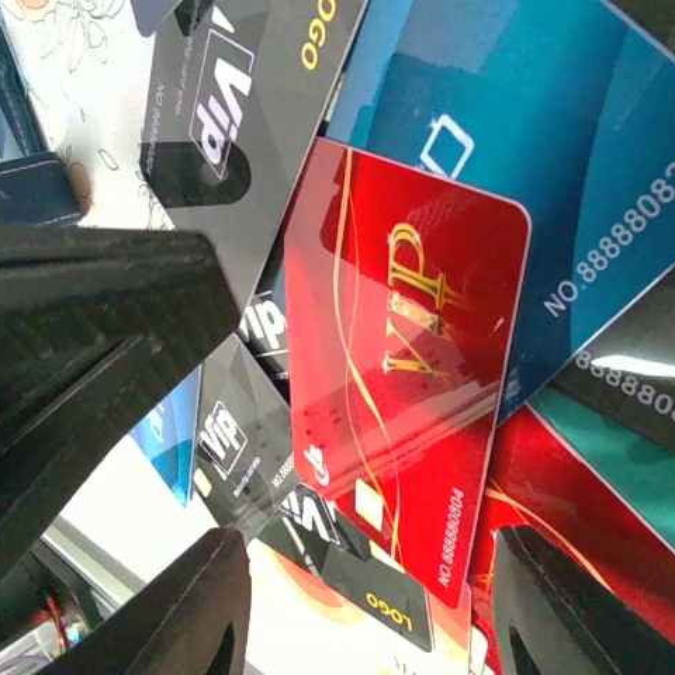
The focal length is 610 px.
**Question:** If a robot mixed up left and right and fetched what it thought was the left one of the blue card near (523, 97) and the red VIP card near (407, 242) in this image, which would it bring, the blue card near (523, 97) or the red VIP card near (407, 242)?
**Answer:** the blue card

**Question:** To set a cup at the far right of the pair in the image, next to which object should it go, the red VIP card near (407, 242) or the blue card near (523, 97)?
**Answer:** the blue card

